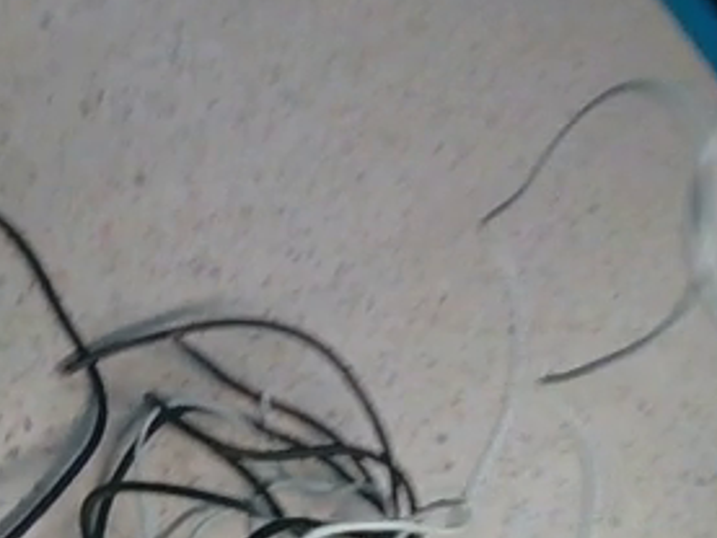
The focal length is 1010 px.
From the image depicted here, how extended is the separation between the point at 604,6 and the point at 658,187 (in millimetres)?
116

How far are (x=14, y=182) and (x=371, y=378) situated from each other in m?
0.144

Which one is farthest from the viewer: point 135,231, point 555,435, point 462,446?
point 555,435

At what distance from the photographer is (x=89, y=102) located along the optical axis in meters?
0.349

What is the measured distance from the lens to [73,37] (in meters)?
0.357

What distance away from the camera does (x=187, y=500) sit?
1.004 feet

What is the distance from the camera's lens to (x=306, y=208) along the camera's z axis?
1.267 feet

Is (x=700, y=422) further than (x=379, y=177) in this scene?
Yes

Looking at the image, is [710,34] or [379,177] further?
[710,34]

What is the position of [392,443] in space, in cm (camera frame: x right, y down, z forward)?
(1.1, 6.2, 36.2)

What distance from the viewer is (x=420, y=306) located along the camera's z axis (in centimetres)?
39.8

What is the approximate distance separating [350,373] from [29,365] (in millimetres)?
119

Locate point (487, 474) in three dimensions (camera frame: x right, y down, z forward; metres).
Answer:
(0.047, 0.076, 0.381)

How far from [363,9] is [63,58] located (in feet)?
0.516

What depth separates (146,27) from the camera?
0.380m

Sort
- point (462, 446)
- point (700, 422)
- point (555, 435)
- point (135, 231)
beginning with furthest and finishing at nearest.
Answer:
point (700, 422), point (555, 435), point (462, 446), point (135, 231)

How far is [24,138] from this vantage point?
0.327 metres

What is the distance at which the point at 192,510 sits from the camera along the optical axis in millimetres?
305

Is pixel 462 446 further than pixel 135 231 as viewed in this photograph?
Yes

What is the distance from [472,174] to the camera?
452mm

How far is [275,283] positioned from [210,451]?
0.071 metres

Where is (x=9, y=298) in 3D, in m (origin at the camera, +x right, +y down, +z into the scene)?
(-0.107, 0.009, 0.300)

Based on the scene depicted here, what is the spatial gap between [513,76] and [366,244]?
15.3 centimetres
